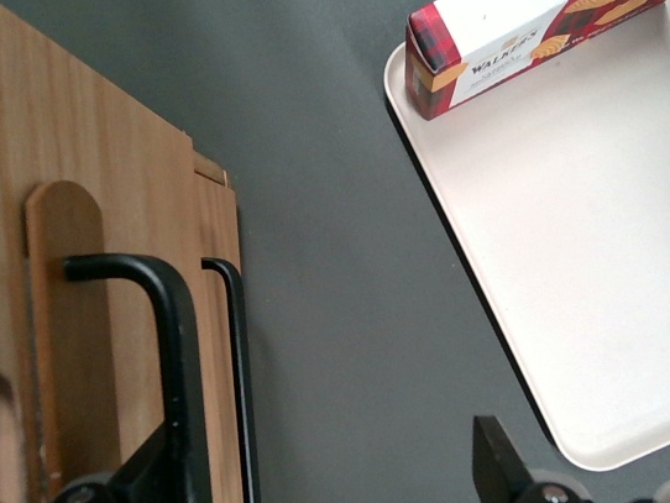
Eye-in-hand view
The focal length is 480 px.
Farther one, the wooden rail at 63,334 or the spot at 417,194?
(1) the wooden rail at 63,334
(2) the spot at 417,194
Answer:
(2)
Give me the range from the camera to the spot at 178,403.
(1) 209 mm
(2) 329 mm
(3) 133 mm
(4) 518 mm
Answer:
(3)
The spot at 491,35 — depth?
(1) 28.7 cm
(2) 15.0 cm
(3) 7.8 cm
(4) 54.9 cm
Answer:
(1)
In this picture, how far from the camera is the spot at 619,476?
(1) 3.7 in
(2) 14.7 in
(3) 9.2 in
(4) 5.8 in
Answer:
(2)
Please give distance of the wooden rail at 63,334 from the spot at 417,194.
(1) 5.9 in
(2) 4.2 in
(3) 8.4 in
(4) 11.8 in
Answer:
(4)
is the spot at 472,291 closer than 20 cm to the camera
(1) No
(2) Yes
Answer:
(1)
